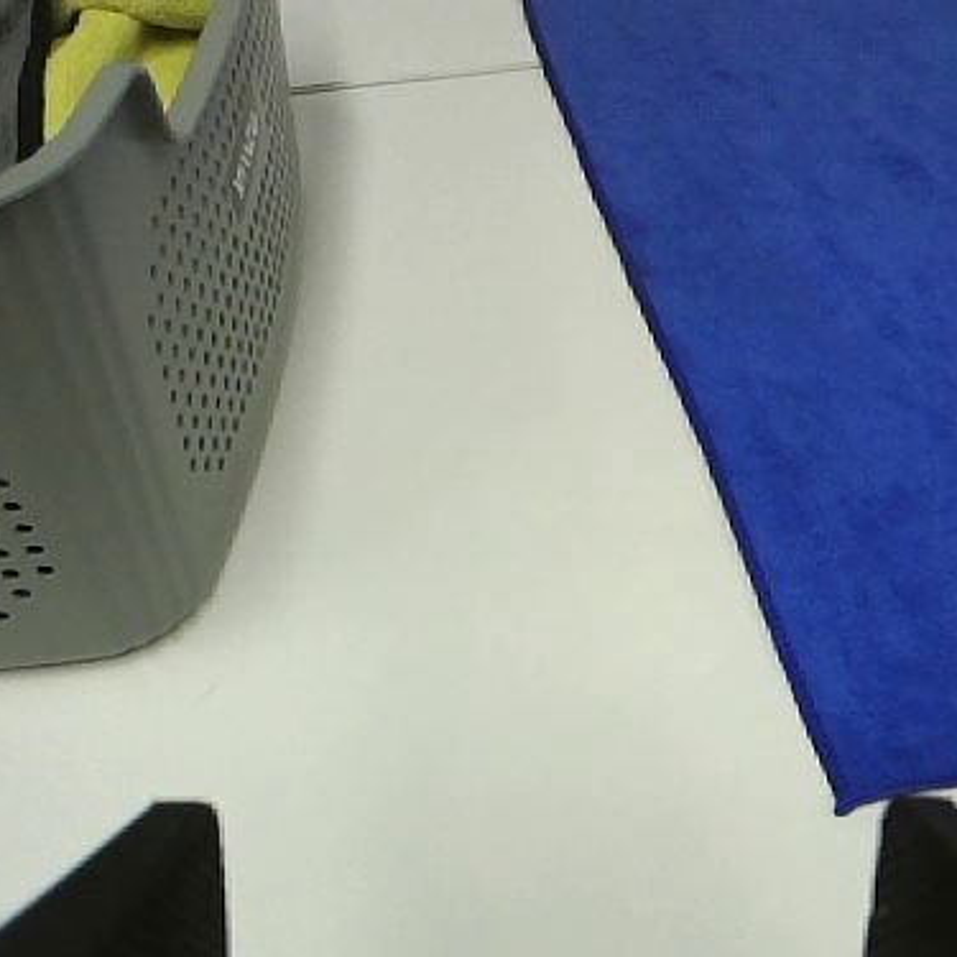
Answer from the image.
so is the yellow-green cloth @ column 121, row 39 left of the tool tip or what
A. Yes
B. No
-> A
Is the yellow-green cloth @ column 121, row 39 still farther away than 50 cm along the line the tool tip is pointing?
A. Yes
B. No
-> B
